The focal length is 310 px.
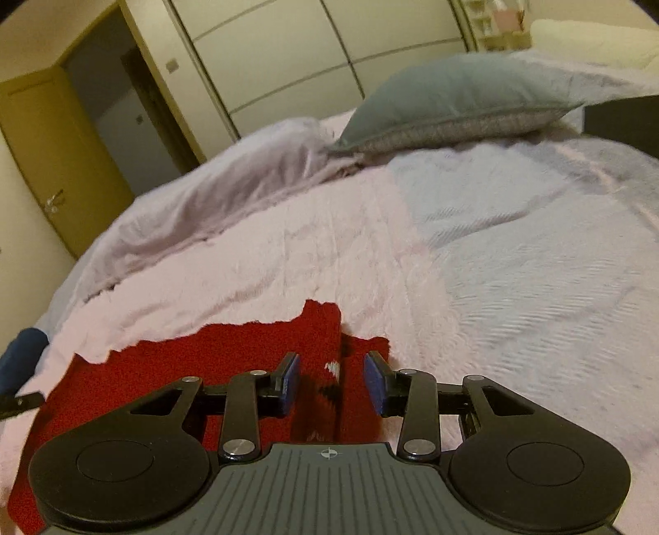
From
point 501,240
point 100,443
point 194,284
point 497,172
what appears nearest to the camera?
point 100,443

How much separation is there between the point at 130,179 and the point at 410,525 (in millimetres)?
2689

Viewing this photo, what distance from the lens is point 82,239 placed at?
1457 mm

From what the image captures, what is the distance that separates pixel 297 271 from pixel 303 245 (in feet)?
0.17

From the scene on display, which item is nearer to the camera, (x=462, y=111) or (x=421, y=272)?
(x=421, y=272)

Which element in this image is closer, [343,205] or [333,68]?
[343,205]

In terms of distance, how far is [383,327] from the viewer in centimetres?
24.1

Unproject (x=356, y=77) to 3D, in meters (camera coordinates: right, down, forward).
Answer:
(0.160, -1.277, 1.589)

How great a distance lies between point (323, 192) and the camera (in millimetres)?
495

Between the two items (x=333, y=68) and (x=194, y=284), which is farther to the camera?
(x=333, y=68)

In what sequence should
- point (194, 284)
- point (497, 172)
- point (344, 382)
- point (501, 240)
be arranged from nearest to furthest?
1. point (344, 382)
2. point (501, 240)
3. point (497, 172)
4. point (194, 284)

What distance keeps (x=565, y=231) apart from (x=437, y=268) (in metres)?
0.14

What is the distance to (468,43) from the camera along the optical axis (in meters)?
1.33

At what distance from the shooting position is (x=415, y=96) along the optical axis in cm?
43.4

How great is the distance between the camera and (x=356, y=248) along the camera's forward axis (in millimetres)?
344

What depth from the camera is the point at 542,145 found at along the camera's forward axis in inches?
13.39

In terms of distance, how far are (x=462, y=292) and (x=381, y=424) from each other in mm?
131

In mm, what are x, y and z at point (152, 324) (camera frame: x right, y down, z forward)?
(-274, 62, 413)

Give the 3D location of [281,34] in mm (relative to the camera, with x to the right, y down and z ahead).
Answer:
(-298, -1505, 1388)

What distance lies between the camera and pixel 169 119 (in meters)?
2.04

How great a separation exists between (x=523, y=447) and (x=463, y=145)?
0.48 metres

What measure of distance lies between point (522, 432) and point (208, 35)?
2.14m

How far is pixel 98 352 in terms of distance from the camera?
17.07 inches
